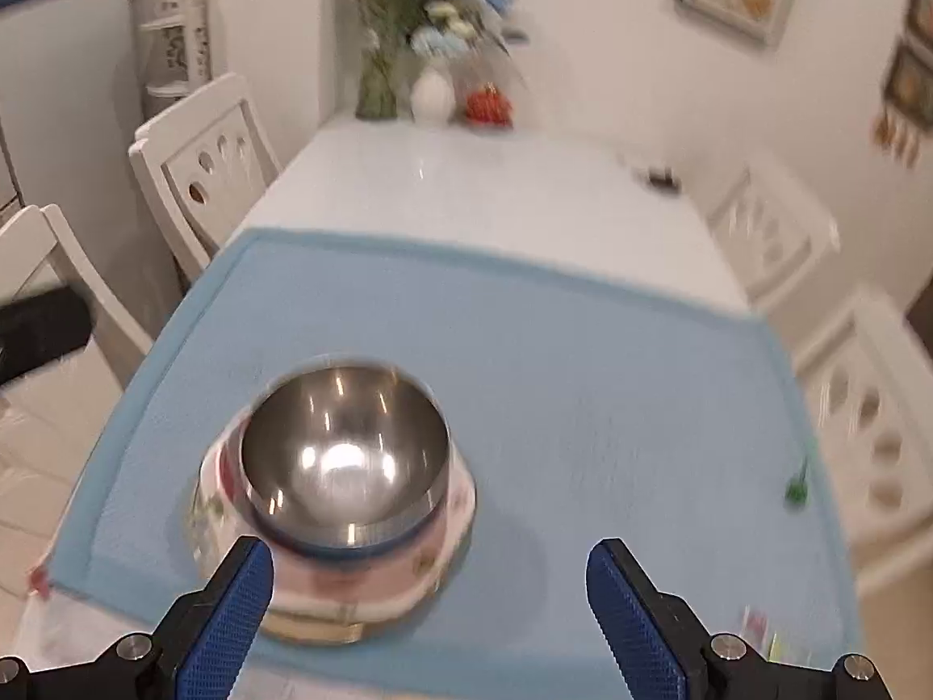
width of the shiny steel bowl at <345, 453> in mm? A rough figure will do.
115
